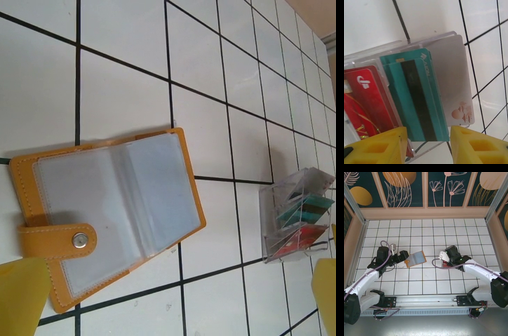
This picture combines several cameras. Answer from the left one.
The card holder at <111, 210> has a width of 10 cm.
